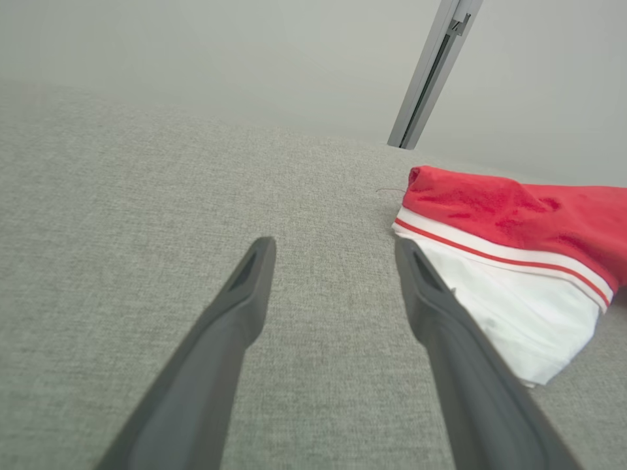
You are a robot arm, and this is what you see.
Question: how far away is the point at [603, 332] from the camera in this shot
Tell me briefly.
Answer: Depth: 18.2 centimetres.

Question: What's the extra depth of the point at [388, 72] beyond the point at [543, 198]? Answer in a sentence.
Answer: It's 35.3 centimetres farther away.

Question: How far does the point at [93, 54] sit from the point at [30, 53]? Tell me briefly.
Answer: Estimated: 10.6 centimetres.

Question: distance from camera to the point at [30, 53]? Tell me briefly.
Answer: About 54.8 centimetres from the camera.

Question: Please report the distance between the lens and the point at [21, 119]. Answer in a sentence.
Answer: The camera is 24.3 centimetres from the point at [21, 119].

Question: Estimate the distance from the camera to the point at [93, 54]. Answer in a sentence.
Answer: The camera is 55.1 centimetres from the point at [93, 54].

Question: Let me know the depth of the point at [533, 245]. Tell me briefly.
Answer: Looks like 19.5 centimetres.

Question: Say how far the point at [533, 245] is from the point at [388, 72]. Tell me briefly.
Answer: Just about 47.5 centimetres.

